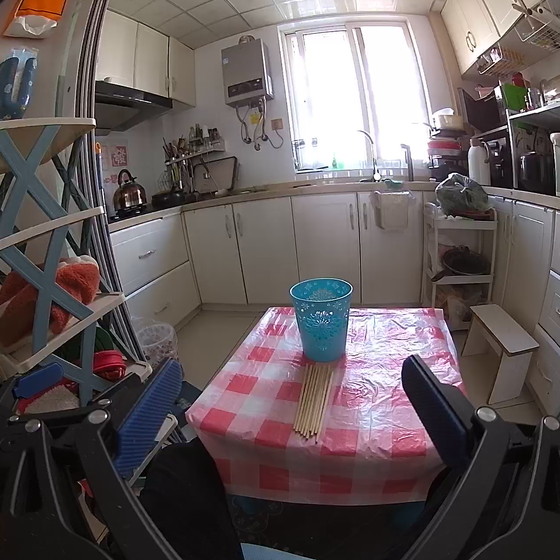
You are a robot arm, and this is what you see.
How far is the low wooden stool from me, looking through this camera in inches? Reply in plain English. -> The estimated depth of the low wooden stool from the camera is 32.2 in.
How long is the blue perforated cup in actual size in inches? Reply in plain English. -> The longest visible dimension of the blue perforated cup is 7.4 in.
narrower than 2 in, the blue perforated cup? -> Nope.
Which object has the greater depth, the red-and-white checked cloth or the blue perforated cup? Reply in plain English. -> For the red-and-white checked cloth versus the blue perforated cup, the deeper object is the blue perforated cup.
